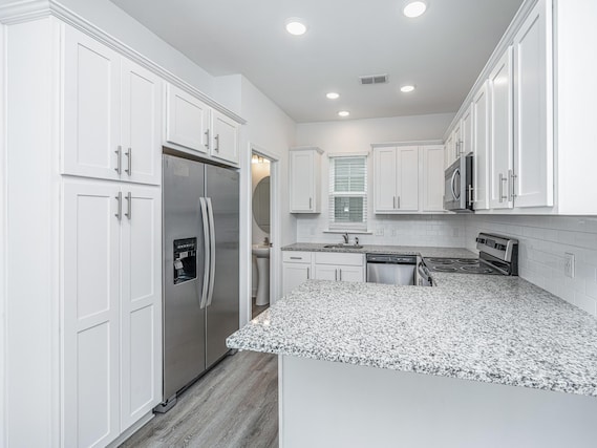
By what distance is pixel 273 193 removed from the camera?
423cm

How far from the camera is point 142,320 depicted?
80.0 inches

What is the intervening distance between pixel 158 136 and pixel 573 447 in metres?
2.53

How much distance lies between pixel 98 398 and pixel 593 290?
2.45 metres

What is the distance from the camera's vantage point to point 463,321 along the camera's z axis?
1292 mm

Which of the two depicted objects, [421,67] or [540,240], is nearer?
[540,240]

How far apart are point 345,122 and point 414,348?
4.16 metres

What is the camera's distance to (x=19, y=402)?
160cm

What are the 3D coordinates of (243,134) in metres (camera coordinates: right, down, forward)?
(-0.55, -0.90, 3.31)

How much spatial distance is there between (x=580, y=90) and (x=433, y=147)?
309 cm

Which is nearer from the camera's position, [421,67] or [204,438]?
[204,438]

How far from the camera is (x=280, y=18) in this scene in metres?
2.31

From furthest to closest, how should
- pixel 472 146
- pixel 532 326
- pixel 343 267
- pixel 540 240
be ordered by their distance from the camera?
pixel 343 267, pixel 472 146, pixel 540 240, pixel 532 326

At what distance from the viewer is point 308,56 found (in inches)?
112

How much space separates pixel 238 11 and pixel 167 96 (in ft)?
2.48

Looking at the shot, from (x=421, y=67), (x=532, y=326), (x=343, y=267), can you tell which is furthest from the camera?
(x=343, y=267)

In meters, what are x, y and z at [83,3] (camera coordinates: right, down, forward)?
(-1.28, -1.32, 1.99)

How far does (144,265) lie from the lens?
204cm

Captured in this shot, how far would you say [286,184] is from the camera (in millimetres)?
4460

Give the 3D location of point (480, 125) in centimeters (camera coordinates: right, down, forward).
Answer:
(117, -64, 207)

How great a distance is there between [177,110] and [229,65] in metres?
1.06

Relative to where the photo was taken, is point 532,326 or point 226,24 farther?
point 226,24

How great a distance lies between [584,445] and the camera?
1.08 metres
